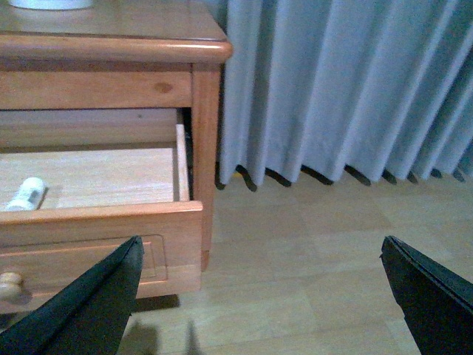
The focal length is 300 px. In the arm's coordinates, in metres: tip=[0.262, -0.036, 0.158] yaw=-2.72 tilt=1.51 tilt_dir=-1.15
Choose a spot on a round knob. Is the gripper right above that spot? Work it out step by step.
Round knob: at (11, 283)
Going straight down, the gripper lands: below the picture
Error right in the picture ≈ -0.222 m
Error up in the picture ≈ 0.107 m
Picture right, in the arm's axes = (cos(yaw), sin(yaw)) = (cos(-2.72), sin(-2.72)) = (-0.912, -0.409)
Picture up, in the arm's axes = (-sin(yaw), cos(yaw)) = (0.409, -0.912)
Move = error right · picture right + error up · picture up = -0.222 · (-0.912, -0.409) + 0.107 · (0.409, -0.912) = (0.246, -0.007) m
Target = tip + move = (0.262, -0.036) + (0.246, -0.007) = (0.508, -0.043) m
Length of the move = √(0.246² + (-0.007)²) = 0.246 m
Lined up (within 0.02 m)? 0.246 ≥ 0.02, so no
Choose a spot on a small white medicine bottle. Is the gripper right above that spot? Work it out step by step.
Small white medicine bottle: at (26, 193)
Going straight down, the gripper lands: below the picture
Error right in the picture ≈ -0.282 m
Error up in the picture ≈ 0.237 m
Picture right, in the arm's axes = (cos(yaw), sin(yaw)) = (cos(-2.72), sin(-2.72)) = (-0.912, -0.409)
Picture up, in the arm's axes = (-sin(yaw), cos(yaw)) = (0.409, -0.912)
Move = error right · picture right + error up · picture up = -0.282 · (-0.912, -0.409) + 0.237 · (0.409, -0.912) = (0.354, -0.101) m
Target = tip + move = (0.262, -0.036) + (0.354, -0.101) = (0.616, -0.137) m
Length of the move = √(0.354² + (-0.101)²) = 0.368 m
Lined up (within 0.02 m)? 0.368 ≥ 0.02, so no
